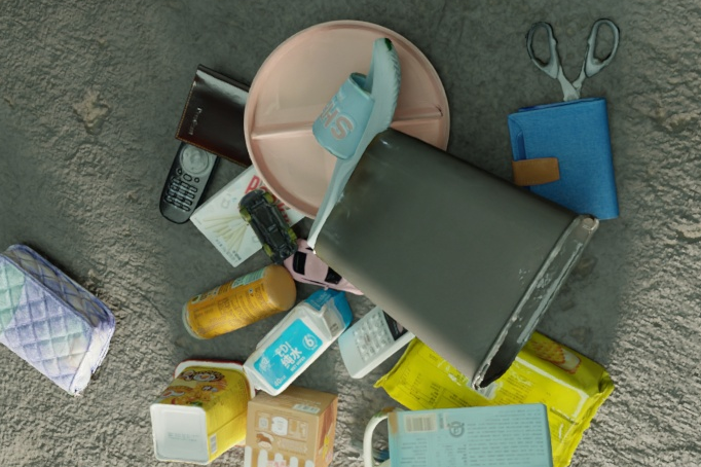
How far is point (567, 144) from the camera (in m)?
0.994
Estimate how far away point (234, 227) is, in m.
1.124
